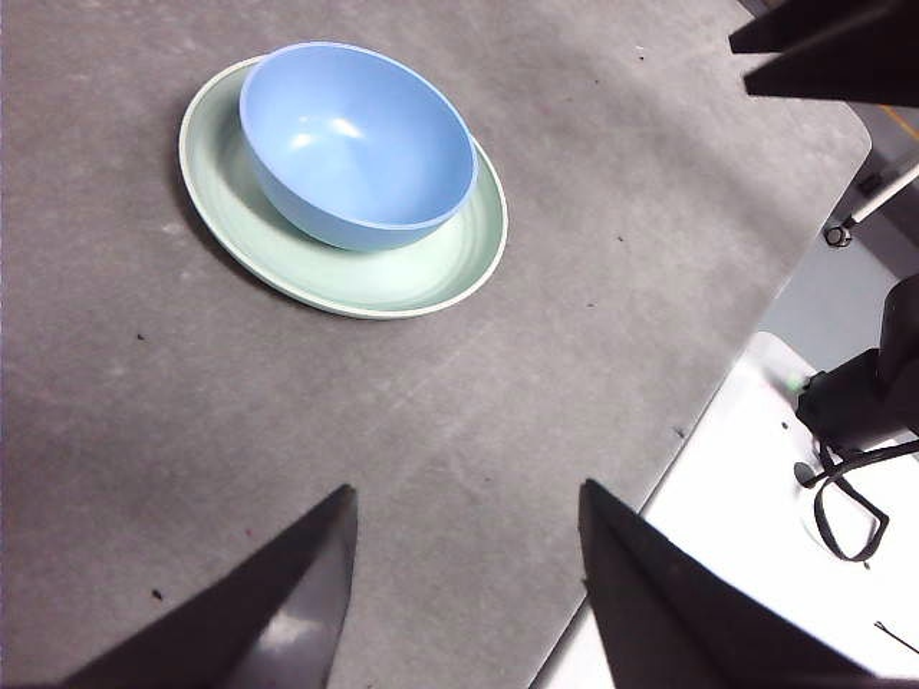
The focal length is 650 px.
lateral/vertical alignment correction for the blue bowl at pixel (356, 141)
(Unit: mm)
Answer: left 77 mm / up 46 mm
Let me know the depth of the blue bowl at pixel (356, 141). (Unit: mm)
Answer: 440 mm
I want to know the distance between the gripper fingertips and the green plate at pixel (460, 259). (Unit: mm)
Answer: 317 mm
